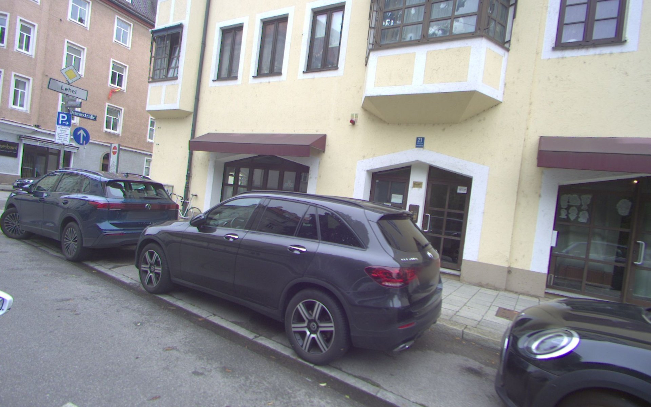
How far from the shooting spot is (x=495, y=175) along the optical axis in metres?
7.41

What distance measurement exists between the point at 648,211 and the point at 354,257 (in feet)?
23.9

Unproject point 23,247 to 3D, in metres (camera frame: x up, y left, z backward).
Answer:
(-0.67, 6.11, -6.73)

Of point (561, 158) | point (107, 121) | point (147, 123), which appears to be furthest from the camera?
point (147, 123)

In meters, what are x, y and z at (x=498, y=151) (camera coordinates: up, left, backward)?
(1.31, -3.81, -7.41)

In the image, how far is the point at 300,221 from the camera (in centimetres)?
369

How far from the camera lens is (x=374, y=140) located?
29.0 feet

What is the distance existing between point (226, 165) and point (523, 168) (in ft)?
30.5

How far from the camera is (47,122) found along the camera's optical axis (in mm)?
23011

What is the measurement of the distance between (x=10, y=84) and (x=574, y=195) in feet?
96.3

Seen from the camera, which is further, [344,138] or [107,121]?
[107,121]

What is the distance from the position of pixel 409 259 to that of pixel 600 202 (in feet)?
21.4

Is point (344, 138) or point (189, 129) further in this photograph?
point (189, 129)

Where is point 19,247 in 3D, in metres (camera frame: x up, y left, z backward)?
(-0.66, 6.16, -6.71)

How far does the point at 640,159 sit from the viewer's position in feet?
18.7

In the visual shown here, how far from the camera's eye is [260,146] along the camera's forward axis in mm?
9715

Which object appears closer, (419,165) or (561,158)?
(561,158)

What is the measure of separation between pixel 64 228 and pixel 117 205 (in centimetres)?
130

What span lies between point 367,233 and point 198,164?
10368 millimetres

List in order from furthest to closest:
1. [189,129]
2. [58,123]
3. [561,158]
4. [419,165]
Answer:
1. [58,123]
2. [189,129]
3. [419,165]
4. [561,158]

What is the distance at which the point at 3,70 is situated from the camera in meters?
20.5

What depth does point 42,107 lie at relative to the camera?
22.7m

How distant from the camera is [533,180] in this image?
714cm
